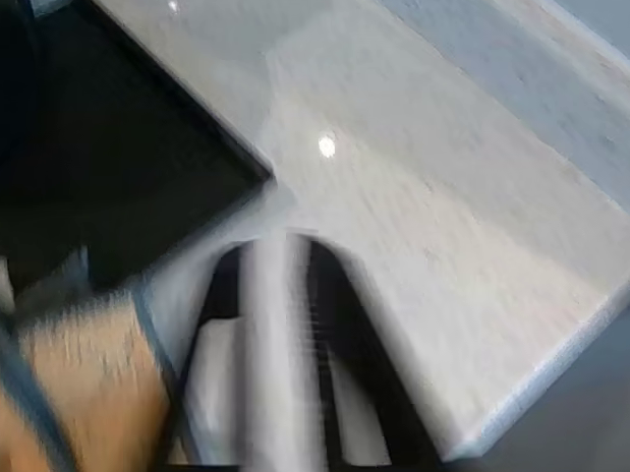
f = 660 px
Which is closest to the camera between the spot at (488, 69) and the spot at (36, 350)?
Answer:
the spot at (36, 350)
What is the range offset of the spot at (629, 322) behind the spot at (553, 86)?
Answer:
6.1 centimeters
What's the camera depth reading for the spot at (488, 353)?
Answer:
26.8 centimeters
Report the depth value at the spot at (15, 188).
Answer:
25.8 centimeters
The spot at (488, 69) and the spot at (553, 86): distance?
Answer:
3.1 centimeters
